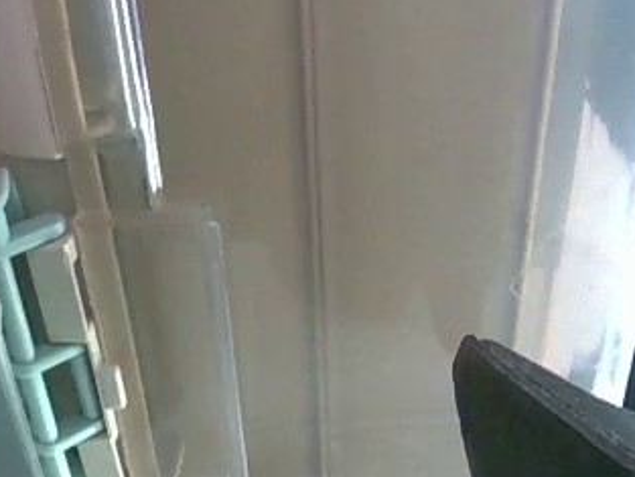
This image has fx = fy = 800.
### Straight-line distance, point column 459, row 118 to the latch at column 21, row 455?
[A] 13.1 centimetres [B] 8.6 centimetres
B

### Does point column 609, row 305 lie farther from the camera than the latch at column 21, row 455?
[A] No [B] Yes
B

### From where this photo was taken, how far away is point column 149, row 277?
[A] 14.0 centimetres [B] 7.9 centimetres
A

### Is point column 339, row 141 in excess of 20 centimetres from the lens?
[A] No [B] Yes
A

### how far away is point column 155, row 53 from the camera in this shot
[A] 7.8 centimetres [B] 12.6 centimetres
B

